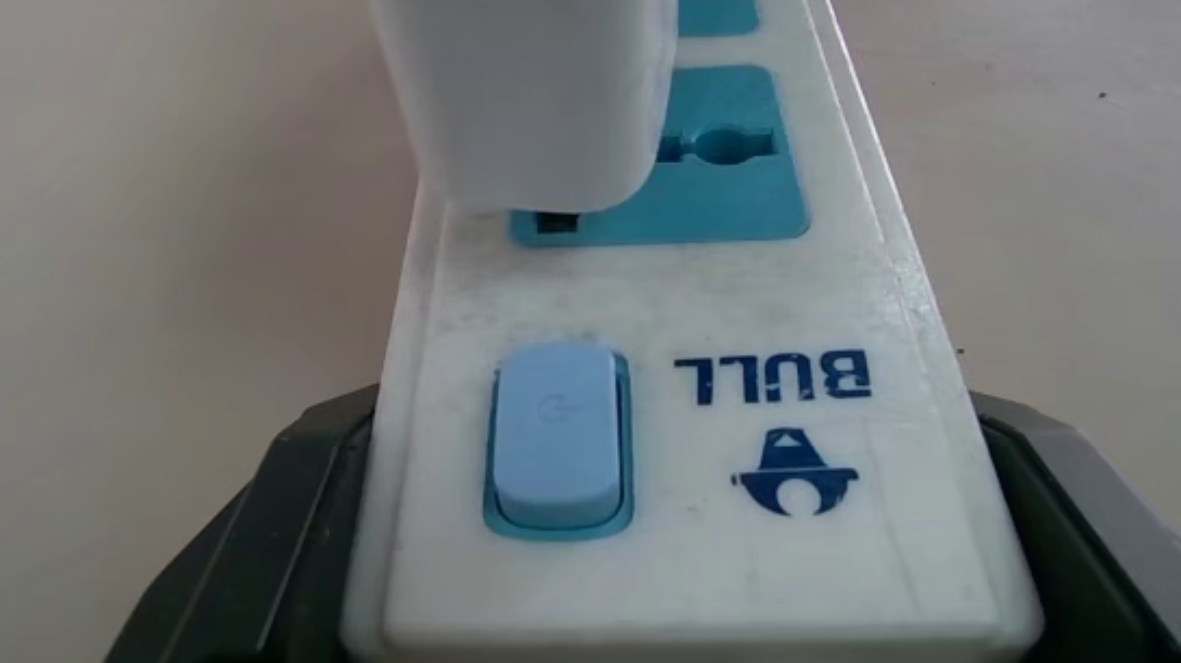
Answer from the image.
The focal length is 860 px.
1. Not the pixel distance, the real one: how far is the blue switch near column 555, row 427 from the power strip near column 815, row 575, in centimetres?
2.4 centimetres
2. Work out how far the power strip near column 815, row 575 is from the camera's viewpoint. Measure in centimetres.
6.8 centimetres
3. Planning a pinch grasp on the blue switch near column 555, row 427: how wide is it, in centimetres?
1.1 centimetres
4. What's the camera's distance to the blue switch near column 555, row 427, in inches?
2.9 inches
